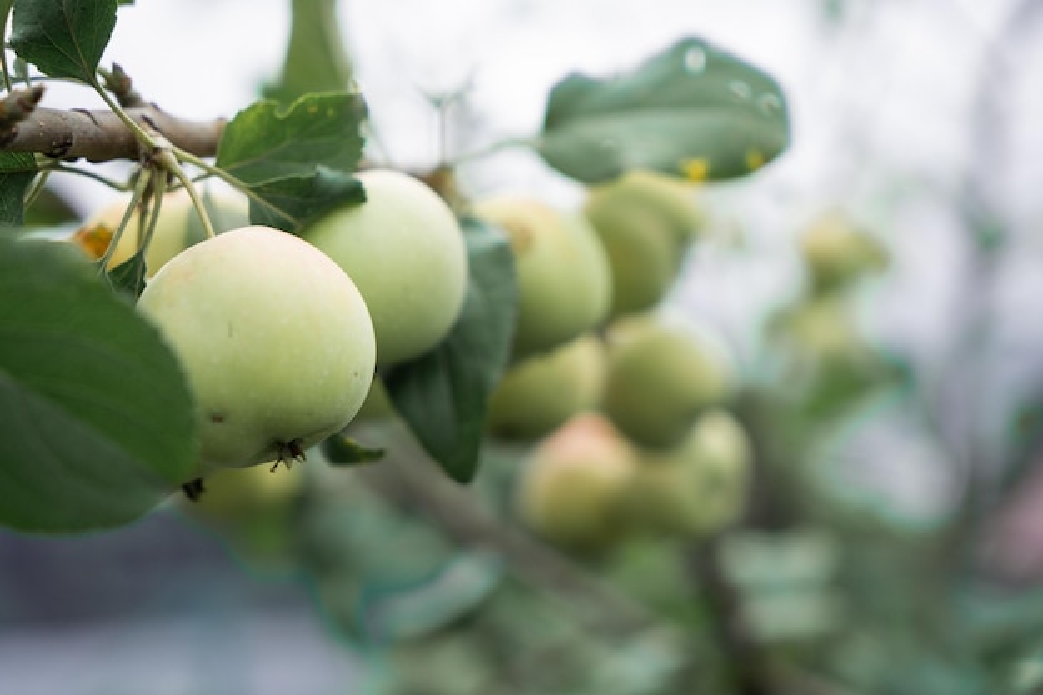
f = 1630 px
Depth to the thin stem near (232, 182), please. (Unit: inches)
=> 12.2 in
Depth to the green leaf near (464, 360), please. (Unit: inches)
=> 13.9 in
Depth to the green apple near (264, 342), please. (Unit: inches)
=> 10.9 in
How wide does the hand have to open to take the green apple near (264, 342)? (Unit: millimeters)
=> 39 mm
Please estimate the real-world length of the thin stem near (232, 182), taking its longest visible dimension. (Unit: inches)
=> 1.1 in
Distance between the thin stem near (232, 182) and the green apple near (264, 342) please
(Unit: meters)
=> 0.047 m
